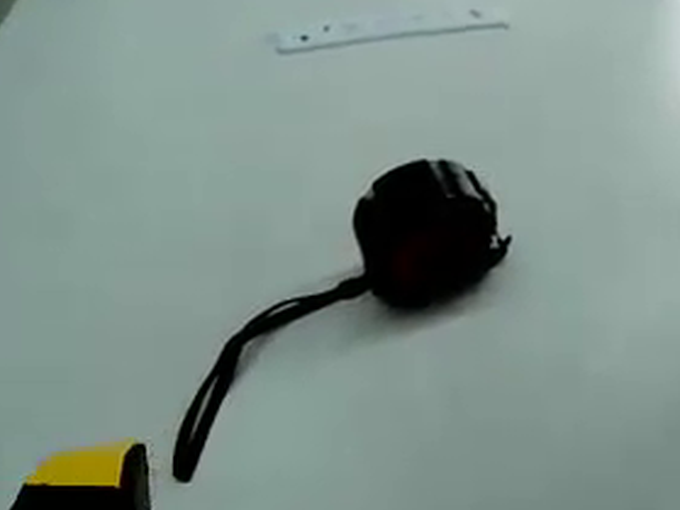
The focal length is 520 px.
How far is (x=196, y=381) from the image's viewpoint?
11.99 inches

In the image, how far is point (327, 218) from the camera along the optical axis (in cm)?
38.0

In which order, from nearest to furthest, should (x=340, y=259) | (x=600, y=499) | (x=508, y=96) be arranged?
1. (x=600, y=499)
2. (x=340, y=259)
3. (x=508, y=96)

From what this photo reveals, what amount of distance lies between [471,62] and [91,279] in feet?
1.404

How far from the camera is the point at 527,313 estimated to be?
1.045ft

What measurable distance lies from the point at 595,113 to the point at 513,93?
0.287 feet

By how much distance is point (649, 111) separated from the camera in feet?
1.499

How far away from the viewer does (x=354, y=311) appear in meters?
0.331

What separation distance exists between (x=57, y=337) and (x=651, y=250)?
44.3 cm

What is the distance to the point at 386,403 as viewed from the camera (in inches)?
11.42

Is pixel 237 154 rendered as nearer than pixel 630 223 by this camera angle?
No

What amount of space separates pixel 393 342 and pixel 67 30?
636 mm

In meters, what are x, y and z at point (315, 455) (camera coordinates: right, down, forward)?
(-0.018, 0.110, 0.274)

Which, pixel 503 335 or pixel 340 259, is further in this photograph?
pixel 340 259

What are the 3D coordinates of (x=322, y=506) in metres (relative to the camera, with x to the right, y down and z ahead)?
(-0.016, 0.134, 0.256)

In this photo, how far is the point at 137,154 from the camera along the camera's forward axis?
1.433 feet

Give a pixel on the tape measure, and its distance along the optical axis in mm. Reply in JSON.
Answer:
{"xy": [427, 230], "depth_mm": 296}

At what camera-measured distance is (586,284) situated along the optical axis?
0.329 metres
